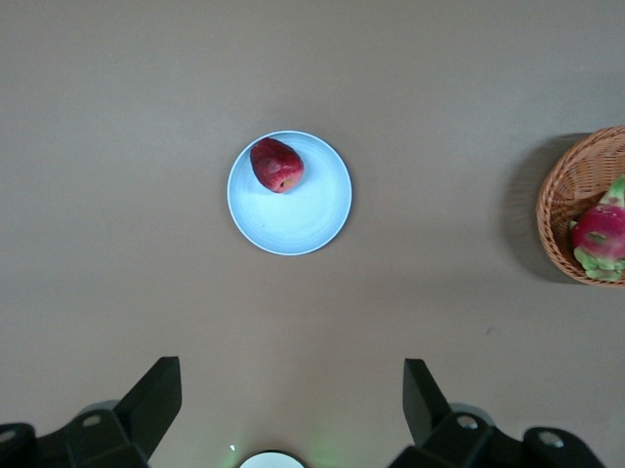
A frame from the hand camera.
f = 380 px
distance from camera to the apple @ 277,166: 53.8 centimetres.
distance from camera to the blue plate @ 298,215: 62.5 centimetres.
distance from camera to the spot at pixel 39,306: 65.9 centimetres.
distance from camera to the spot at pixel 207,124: 60.7 centimetres.
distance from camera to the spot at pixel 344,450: 70.3 centimetres.
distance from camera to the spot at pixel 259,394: 68.5 centimetres.
